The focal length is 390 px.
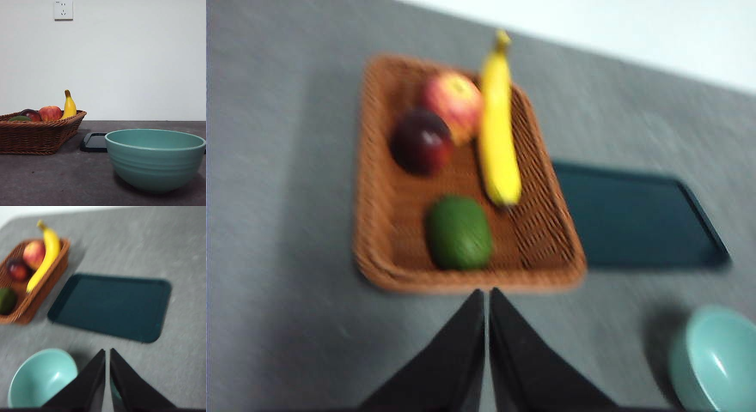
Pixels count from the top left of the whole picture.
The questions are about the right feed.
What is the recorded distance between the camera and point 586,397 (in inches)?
2.70

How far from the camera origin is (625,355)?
37.9 centimetres

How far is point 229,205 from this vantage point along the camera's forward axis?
0.330 metres

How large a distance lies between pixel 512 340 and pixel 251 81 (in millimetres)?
455

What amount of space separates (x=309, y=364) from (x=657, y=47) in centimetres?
84.7

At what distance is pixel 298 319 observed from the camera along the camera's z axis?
0.296 m

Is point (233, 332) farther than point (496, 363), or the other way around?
point (233, 332)

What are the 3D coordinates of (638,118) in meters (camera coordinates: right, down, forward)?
(0.263, -0.153, 0.683)

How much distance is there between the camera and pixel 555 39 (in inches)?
30.09

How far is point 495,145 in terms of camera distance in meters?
0.419

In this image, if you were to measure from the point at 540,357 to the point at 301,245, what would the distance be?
0.301m

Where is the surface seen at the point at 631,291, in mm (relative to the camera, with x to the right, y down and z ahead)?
(159, 94, 432)

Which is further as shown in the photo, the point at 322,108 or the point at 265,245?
the point at 322,108

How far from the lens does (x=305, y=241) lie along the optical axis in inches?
13.14

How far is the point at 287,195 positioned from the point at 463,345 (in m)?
0.322

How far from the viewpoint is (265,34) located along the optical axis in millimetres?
477

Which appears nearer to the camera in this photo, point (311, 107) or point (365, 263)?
point (365, 263)
